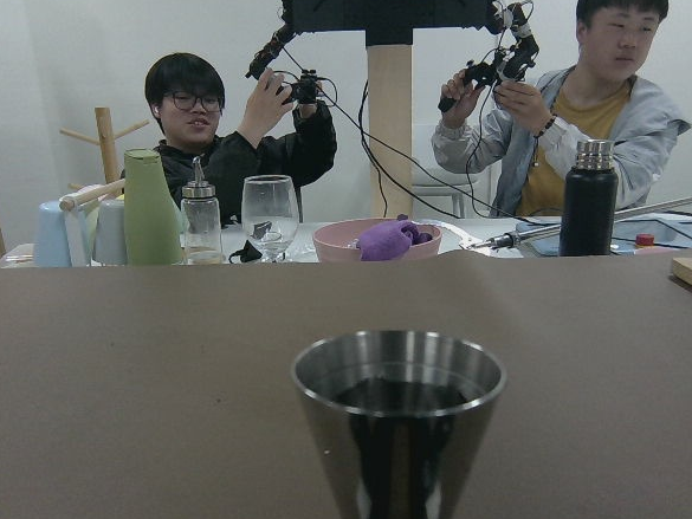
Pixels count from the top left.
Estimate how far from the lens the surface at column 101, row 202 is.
Approximately 77.1 centimetres.
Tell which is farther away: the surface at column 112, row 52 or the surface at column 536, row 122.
The surface at column 112, row 52.
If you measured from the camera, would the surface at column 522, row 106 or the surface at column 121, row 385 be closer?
The surface at column 121, row 385.
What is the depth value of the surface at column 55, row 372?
Approximately 41.8 centimetres.
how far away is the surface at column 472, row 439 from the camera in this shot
Approximately 18.0 centimetres.
